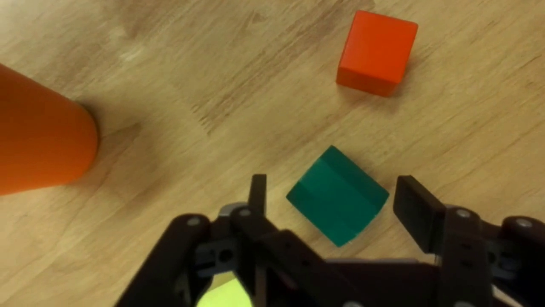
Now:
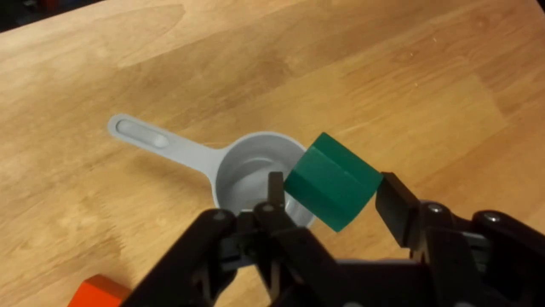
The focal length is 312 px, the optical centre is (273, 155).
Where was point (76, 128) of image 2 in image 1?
out of view
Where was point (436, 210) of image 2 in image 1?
on the gripper
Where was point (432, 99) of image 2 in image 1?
out of view
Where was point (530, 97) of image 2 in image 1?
out of view
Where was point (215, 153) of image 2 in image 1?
out of view
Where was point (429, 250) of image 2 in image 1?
on the gripper
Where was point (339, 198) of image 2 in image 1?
moved
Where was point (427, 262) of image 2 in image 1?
on the gripper
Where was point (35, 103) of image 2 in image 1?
out of view
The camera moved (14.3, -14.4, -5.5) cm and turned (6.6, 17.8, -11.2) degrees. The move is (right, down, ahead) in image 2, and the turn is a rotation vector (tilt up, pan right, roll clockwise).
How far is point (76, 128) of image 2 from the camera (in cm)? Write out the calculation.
Match in image 1: out of view, so can't triangulate
Depth ≈ 27.7 cm
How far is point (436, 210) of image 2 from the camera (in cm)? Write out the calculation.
Match in image 1: it moves with the camera, so can't triangulate
Depth ≈ 12.2 cm
